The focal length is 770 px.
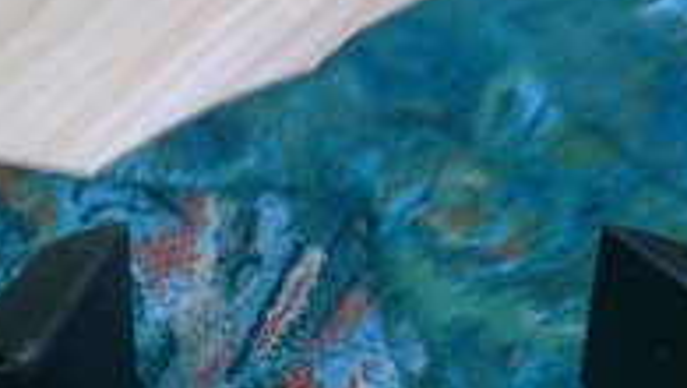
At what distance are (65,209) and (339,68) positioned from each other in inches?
2.48

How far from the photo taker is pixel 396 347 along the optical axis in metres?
0.121

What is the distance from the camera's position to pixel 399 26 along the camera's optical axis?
153 mm

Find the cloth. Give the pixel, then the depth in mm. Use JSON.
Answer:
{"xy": [533, 135], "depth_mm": 140}

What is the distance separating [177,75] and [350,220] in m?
0.070

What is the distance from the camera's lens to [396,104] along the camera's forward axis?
140mm

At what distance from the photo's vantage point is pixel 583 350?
11.8 cm

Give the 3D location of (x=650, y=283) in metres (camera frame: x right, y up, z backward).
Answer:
(0.034, -0.010, -0.087)

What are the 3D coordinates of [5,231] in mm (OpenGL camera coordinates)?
(-45, -5, -99)

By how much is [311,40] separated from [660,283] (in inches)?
4.69

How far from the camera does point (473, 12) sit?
0.503ft

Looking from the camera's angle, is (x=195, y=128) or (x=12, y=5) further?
(x=12, y=5)

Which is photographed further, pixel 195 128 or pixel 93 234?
pixel 195 128

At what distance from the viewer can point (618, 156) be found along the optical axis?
142 millimetres

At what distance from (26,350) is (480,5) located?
11.8 cm

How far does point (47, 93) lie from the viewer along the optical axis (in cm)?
16.6

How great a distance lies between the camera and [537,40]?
15.0 centimetres
